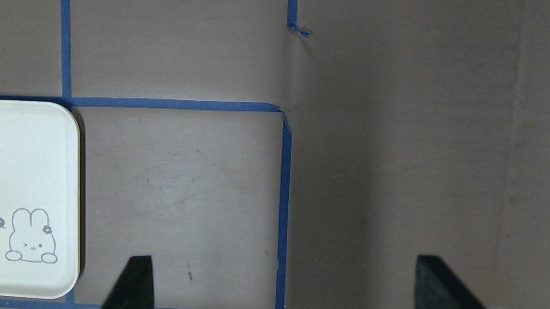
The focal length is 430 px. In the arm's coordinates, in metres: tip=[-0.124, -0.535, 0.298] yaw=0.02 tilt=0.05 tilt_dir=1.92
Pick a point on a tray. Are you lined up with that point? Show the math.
Tray: at (16, 147)
Going straight down, the gripper lands at: (273, 144)
Gap right in the image ~ -0.284 m
Gap up in the image ~ 0.002 m
Image right, in the arm's axes = (cos(yaw), sin(yaw)) = (cos(0.02), sin(0.02)) = (1.000, 0.020)
Image up, in the arm's axes = (-sin(yaw), cos(yaw)) = (-0.020, 1.000)
Move = gap right * image right + gap up * image up = -0.284 * (1.000, 0.020) + 0.002 * (-0.020, 1.000) = (-0.284, -0.004) m
New position = tip + move = (-0.124, -0.535) + (-0.284, -0.004) = (-0.408, -0.539) m
Length of the move = sqrt((-0.284)**2 + (-0.004)**2) = 0.284 m
Lined up (within 0.02 m)? 0.284 >= 0.02, so no
